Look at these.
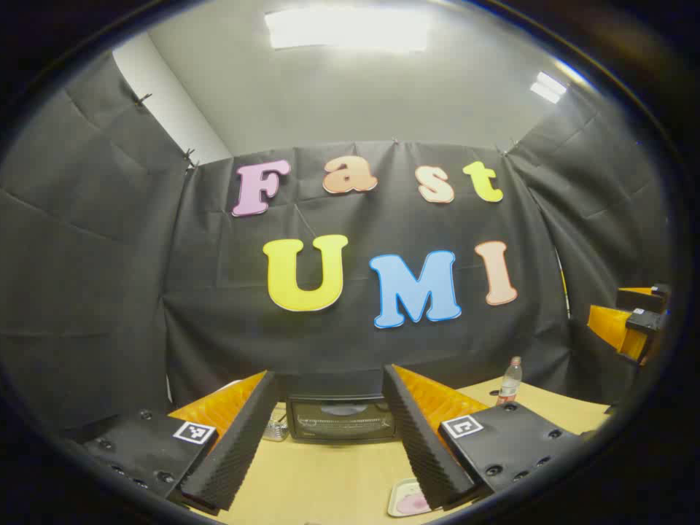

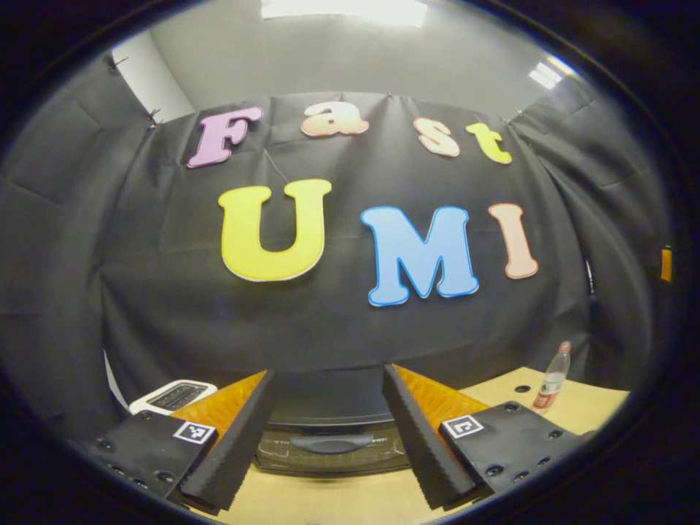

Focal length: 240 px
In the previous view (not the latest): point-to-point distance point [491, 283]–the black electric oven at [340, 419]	85 cm
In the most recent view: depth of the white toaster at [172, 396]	30 cm
